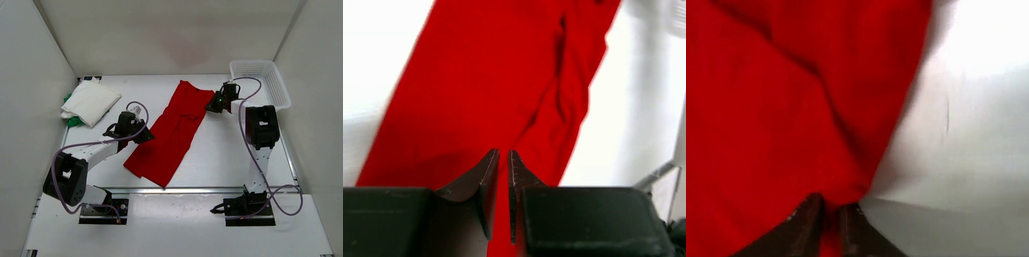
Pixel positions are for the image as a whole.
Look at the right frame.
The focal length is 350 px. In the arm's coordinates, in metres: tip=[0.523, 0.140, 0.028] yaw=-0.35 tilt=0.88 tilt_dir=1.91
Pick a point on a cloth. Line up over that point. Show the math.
Cloth: at (719, 107)
Where the gripper would land: (832, 204)
Offset right in the image: about -0.074 m
Offset up in the image: about 0.038 m
Image right, in the arm's axes = (cos(yaw), sin(yaw)) = (cos(-0.35), sin(-0.35)) = (0.939, -0.343)
Image up, in the arm's axes = (-sin(yaw), cos(yaw)) = (0.343, 0.939)
Move = offset right * image right + offset up * image up = -0.074 * (0.939, -0.343) + 0.038 * (0.343, 0.939) = (-0.056, 0.061) m
New position = tip + move = (0.523, 0.140) + (-0.056, 0.061) = (0.467, 0.201) m
Distance to move = sqrt((-0.056)^2 + 0.061^2) = 0.083 m
Lined up before the move (within 0.02 m)? 0.083 >= 0.02, so no
